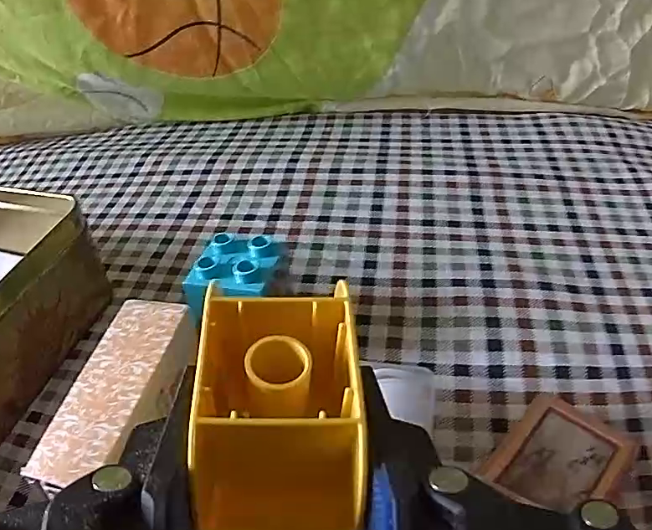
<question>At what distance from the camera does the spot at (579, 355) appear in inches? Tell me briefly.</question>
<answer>About 7.3 inches.</answer>
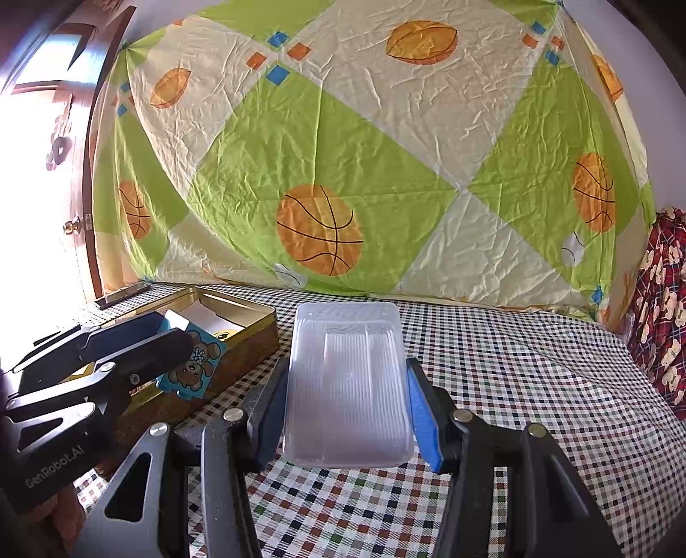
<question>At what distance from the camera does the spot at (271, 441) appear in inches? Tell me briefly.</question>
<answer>About 3.0 inches.</answer>
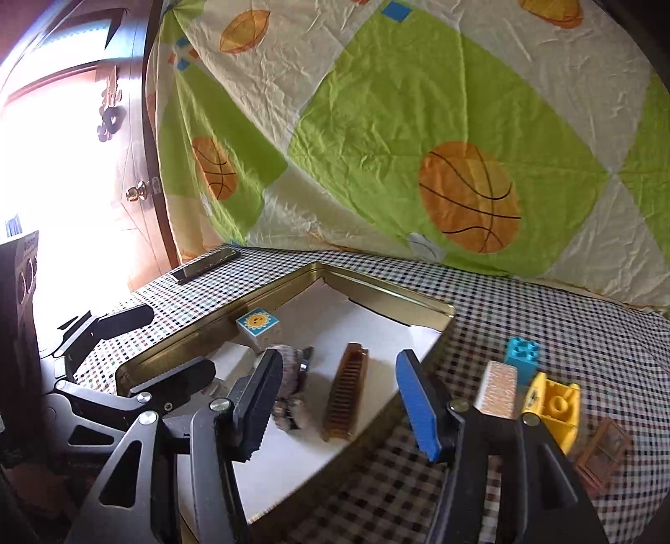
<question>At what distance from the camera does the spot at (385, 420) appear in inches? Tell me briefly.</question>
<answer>About 5.8 inches.</answer>
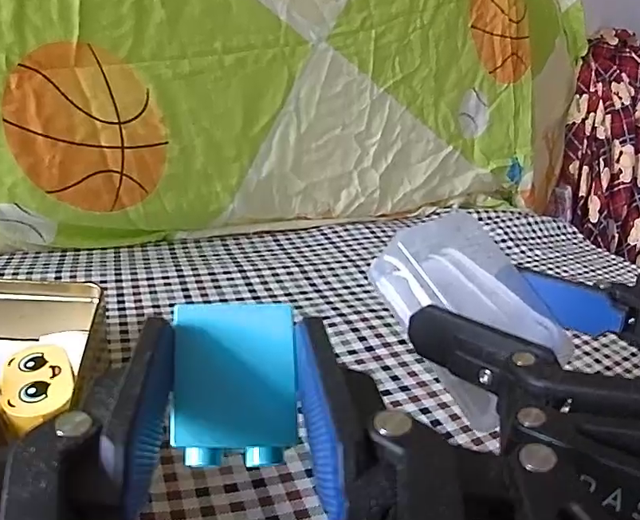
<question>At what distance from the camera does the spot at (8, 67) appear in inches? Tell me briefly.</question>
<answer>About 12.7 inches.</answer>
